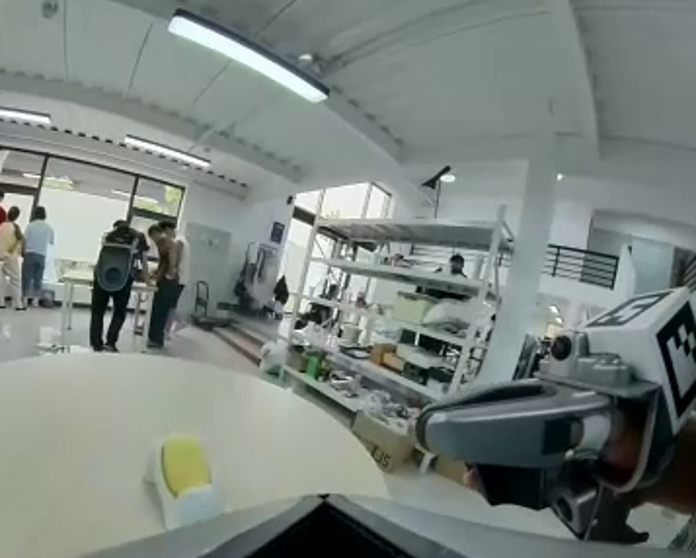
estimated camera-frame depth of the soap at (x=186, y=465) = 0.31 metres
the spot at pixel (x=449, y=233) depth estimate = 2.57 metres
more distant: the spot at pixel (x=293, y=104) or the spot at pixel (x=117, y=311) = the spot at pixel (x=293, y=104)
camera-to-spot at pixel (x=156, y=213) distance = 5.13 metres
